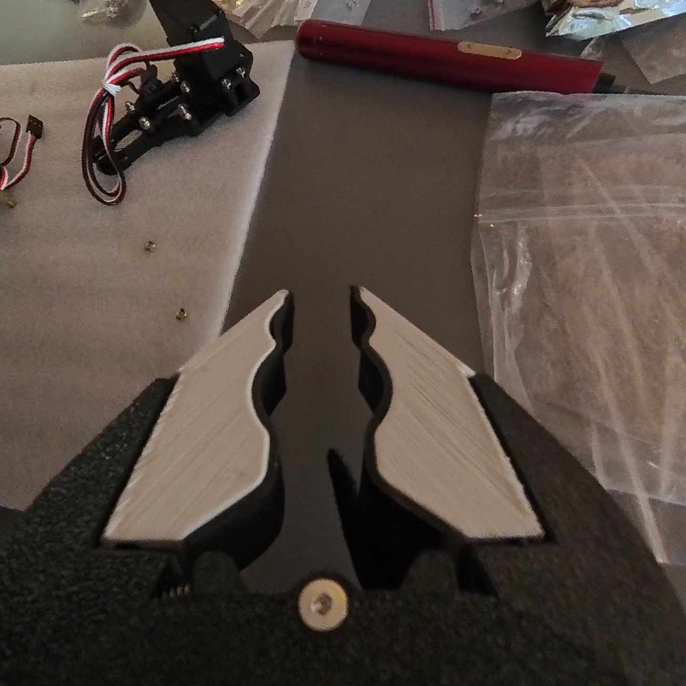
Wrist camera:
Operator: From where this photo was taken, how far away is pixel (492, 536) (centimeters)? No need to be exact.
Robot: 6 cm
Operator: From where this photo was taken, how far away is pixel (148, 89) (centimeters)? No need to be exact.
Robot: 21 cm
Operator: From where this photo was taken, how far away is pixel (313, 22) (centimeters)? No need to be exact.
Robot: 24 cm
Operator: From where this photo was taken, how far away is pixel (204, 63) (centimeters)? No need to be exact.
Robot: 21 cm
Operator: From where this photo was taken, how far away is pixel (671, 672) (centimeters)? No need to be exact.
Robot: 5 cm
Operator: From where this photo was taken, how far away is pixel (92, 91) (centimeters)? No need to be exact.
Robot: 27 cm
